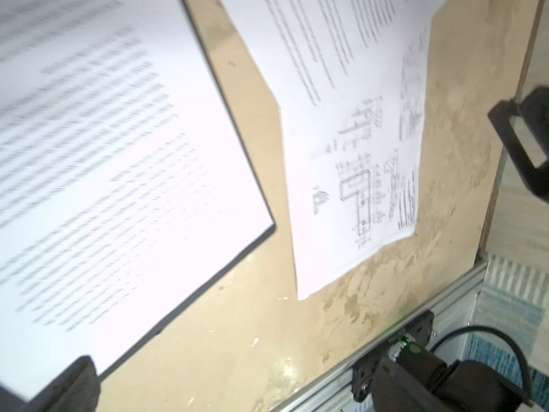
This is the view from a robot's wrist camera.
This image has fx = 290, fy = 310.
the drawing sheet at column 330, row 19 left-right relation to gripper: Right.
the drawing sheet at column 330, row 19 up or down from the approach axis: Up.
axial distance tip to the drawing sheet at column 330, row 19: 0.218 meters.
